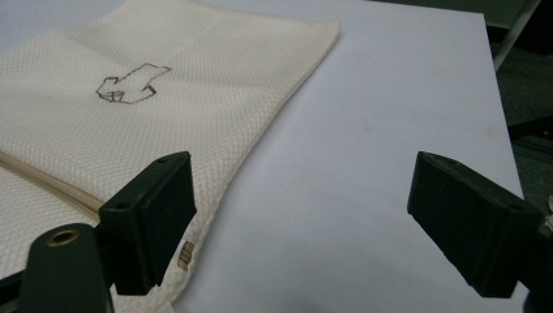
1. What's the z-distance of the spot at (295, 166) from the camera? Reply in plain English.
From where the picture was taken, the spot at (295, 166) is about 7.8 inches away.
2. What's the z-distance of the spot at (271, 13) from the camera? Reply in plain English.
From where the picture was taken, the spot at (271, 13) is about 14.8 inches away.
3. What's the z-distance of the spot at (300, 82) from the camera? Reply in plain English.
From where the picture was taken, the spot at (300, 82) is about 10.4 inches away.
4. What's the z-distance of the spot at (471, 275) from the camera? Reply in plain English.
From where the picture was taken, the spot at (471, 275) is about 2.8 inches away.
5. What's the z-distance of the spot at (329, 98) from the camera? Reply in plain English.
From where the picture was taken, the spot at (329, 98) is about 9.8 inches away.
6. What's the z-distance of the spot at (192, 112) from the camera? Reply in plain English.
From where the picture was taken, the spot at (192, 112) is about 9.1 inches away.
